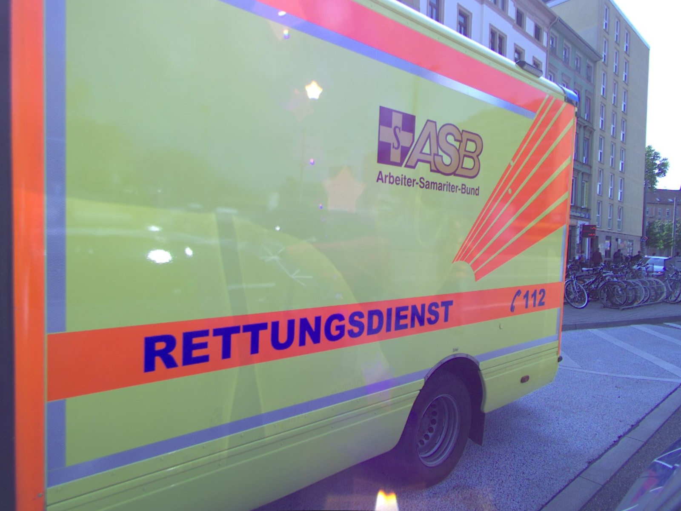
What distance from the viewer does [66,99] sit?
1187 mm

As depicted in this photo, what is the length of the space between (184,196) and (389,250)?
42.0 inches

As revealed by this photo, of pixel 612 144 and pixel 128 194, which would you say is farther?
pixel 612 144

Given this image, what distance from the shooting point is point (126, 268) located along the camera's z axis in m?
1.33

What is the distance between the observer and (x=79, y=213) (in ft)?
4.26

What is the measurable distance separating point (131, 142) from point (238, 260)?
589 millimetres

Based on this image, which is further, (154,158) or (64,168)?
(154,158)

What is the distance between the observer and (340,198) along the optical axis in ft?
5.64

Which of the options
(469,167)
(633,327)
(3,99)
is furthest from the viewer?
(633,327)

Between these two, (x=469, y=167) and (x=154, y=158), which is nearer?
(x=154, y=158)

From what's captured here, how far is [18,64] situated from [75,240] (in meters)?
0.51

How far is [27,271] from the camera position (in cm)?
120

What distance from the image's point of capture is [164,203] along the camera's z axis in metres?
1.50

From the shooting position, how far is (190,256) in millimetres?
1549

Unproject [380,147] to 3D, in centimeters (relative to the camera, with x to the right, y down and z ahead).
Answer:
(18, -47, 189)

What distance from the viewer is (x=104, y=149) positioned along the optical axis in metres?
1.34

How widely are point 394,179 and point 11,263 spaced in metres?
1.57

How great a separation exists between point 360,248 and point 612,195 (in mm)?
43825

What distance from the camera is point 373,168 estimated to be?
6.14 feet

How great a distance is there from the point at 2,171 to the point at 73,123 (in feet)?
0.79

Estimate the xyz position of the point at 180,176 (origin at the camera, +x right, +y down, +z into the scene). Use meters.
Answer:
(-0.51, -0.24, 1.33)

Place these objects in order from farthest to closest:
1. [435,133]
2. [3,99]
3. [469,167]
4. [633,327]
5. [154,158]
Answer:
1. [633,327]
2. [469,167]
3. [435,133]
4. [154,158]
5. [3,99]

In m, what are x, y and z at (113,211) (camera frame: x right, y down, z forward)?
(-0.69, -0.13, 1.26)
